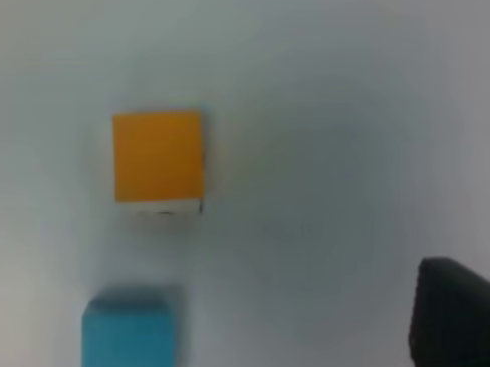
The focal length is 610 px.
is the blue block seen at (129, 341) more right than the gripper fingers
no
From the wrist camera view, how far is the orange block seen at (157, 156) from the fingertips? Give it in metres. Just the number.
0.157
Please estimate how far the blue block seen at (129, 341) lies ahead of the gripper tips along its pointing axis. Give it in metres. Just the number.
0.115
